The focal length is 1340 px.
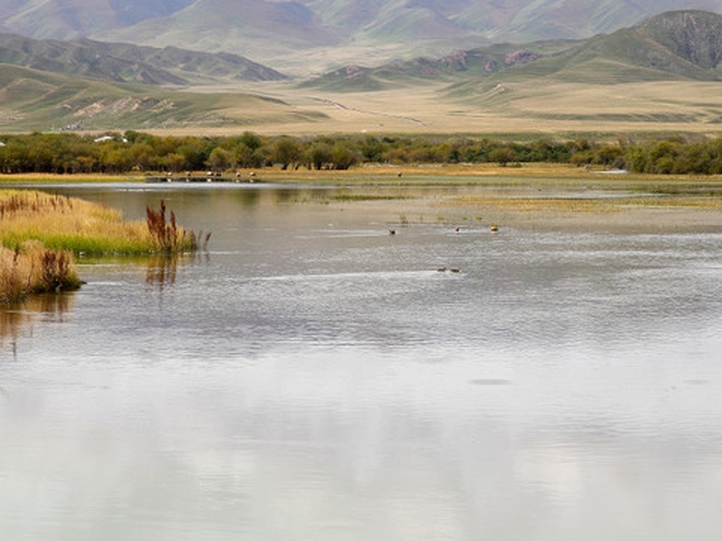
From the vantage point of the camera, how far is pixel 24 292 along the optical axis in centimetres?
2983

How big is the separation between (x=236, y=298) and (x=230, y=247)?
1434 centimetres

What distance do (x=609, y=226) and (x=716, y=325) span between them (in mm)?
29046

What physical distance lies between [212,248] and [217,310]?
15690 mm

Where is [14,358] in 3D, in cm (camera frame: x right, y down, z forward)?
(-555, 141, 2156)

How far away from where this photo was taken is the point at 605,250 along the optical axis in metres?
42.7

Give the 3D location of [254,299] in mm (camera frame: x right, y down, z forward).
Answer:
(-2305, 638, 29167)

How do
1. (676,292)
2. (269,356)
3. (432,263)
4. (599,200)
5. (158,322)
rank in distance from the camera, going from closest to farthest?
(269,356)
(158,322)
(676,292)
(432,263)
(599,200)

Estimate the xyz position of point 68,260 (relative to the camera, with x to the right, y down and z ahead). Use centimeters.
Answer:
(-707, -24, 3251)

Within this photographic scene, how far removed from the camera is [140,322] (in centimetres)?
2569

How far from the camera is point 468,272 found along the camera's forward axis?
3517cm

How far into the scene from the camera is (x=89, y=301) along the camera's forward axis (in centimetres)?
2910

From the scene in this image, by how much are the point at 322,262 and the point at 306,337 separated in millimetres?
14809

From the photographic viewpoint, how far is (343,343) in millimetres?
22981

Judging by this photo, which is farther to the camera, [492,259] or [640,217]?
[640,217]

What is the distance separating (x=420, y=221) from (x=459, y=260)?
17.8m

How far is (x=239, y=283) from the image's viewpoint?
107ft

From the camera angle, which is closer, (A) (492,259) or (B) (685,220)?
(A) (492,259)

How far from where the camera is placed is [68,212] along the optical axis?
4523 cm

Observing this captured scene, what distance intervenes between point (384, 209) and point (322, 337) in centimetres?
4289

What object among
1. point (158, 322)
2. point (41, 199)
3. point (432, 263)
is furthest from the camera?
point (41, 199)

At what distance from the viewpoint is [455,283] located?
32.5 meters

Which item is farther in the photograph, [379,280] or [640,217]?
[640,217]
